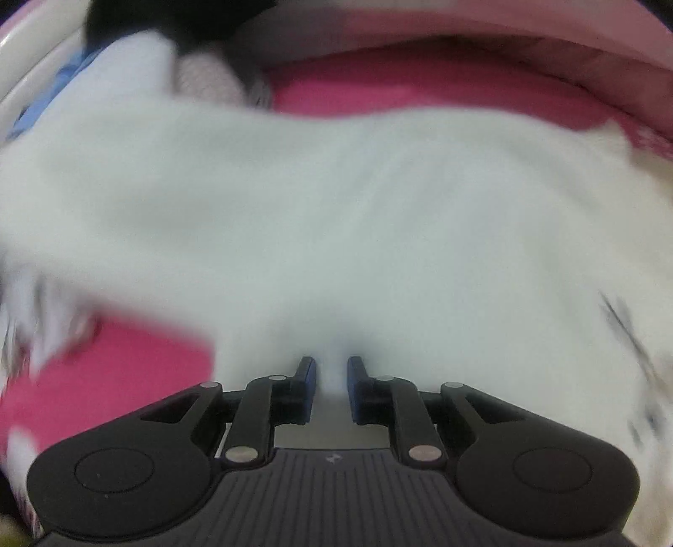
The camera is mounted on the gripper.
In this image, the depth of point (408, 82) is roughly 24.0 cm.
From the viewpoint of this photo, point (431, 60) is 25.2 cm away.
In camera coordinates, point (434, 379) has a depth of 12.3 cm.
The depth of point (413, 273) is 15.8 cm.
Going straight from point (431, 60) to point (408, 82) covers 5.7 cm.
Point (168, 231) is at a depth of 17.6 cm.
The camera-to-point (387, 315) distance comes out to 14.9 cm.
